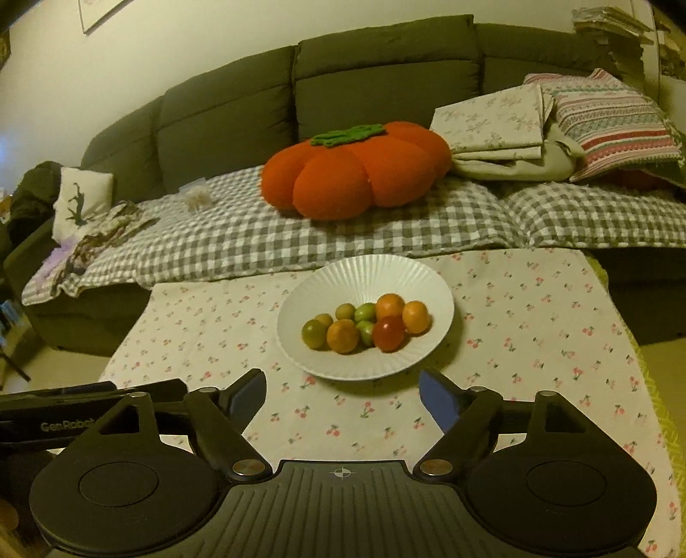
How far apart, point to point, are the cherry-print cloth @ (537, 322) and the white ribbed plate @ (358, 280)? (in centimetres) Return JSON.
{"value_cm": 25.3}
How far apart, point to point, are the red tomato @ (389, 330) and the orange pumpkin-shaped cushion @ (329, 177)? (in centimetres) Return JSON.
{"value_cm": 27.4}
what is distance of the cherry-print cloth @ (537, 322) to the camera
(in centimetres) Return JSON.
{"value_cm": 35.3}
The red tomato @ (389, 330) — how wide is it in reality? (in centimetres) Return JSON.
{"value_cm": 3.6}
